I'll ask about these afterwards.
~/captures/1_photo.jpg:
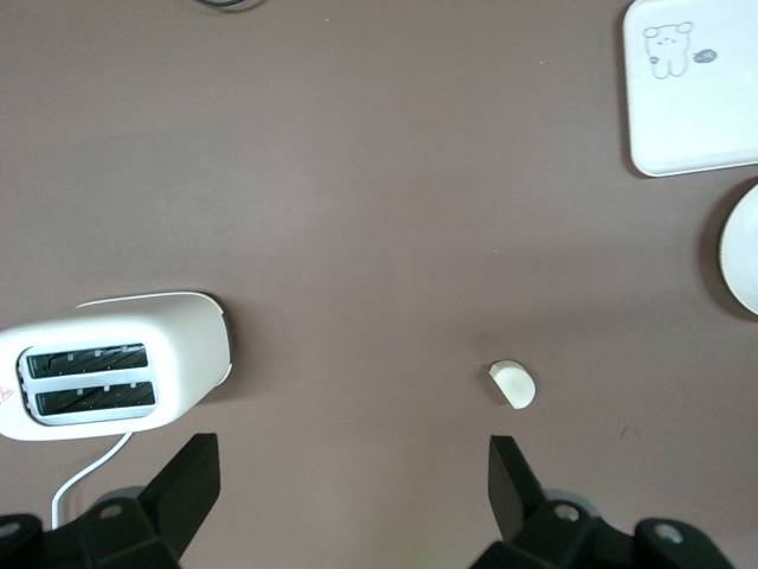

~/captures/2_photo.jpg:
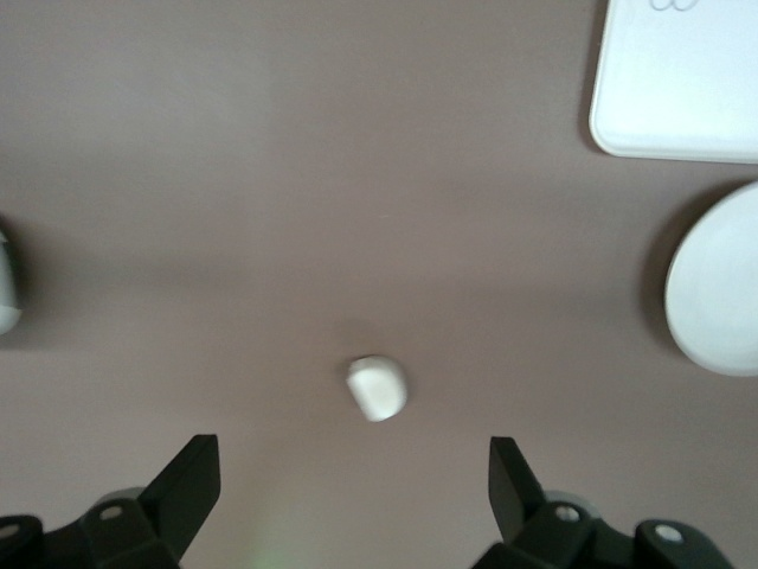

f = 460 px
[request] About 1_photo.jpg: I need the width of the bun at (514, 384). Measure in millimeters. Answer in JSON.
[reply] {"answer_mm": 45}
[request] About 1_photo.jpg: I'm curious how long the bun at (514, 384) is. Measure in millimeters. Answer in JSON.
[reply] {"answer_mm": 65}
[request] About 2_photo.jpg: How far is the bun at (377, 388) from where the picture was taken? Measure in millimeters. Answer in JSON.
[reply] {"answer_mm": 475}
